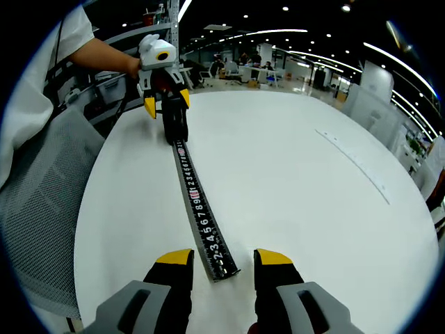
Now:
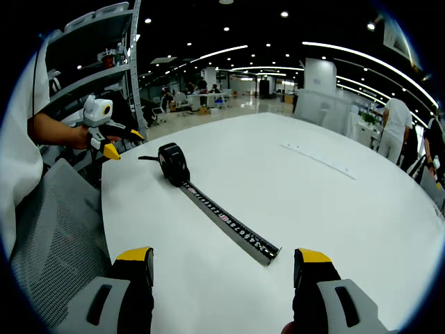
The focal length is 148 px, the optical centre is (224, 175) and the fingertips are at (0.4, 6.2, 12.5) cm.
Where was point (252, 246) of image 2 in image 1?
[204, 248]
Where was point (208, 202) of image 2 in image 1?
[189, 170]
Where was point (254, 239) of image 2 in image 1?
[213, 238]
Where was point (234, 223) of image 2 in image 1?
[202, 206]
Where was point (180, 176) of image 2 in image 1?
[175, 134]
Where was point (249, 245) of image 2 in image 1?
[202, 245]
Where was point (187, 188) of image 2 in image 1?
[177, 148]
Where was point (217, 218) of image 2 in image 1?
[186, 193]
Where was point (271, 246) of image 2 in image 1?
[230, 259]
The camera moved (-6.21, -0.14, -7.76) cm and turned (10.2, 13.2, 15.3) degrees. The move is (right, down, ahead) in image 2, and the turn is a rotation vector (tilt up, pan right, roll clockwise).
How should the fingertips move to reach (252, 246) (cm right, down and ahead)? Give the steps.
In image 1: (204, 248)
Lens distortion: small
Corrected for the turn = (204, 248) rotated by (-10.2, -13.2, -15.3) degrees = (191, 297)
Disparity in x = 191 - 252 = -61 px
Pixels from centre = 191 - 224 = -33 px
Depth = (focal length * move right - pixels from centre * move ahead) / disparity = (148 * (-6.21) - (-33) * (-7.76)) / (-61) = (-919.08 - 256.08) / (-61) = -1175.16 / (-61) = 19.3 cm
Right of the camera ≈ 3.9 cm
Down from the camera ≈ 10.2 cm
From the fingertips = (right, down, depth) - fingertips = (3.9, 10.2, 19.3) - (0.4, 6.2, 12.5) = (3.5, 4.0, 6.8) cm
Would the fingertips close on that exact spot? no
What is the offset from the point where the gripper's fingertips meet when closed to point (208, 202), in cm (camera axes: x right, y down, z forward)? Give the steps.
In image 1: (189, 170)
Lens distortion: small
Corrected for the turn = (189, 170) rotated by (-10.2, -13.2, -15.3) degrees = (153, 212)
Disparity in x = 153 - 208 = -55 px
Pixels from centre = 153 - 224 = -71 px
Depth = (focal length * move right - pixels from centre * move ahead) / disparity = (148 * (-6.21) - (-71) * (-7.76)) / (-55) = (-919.08 - 550.96) / (-55) = -1470.04 / (-55) = 26.7 cm
Right of the camera = (x - centre x) * depth / focal length = (208 - 224) * 26.7 / 148 = -2.9 cm
Down from the camera = (y - centre y) * depth / focal length = (202 - 175) * 26.7 / 148 = 4.9 cm
From the fingertips = (right, down, depth) - fingertips = (-2.9, 4.9, 26.7) - (0.4, 6.2, 12.5) = (-3.3, -1.3, 14.2) cm
Would the fingertips close on that exact spot? no
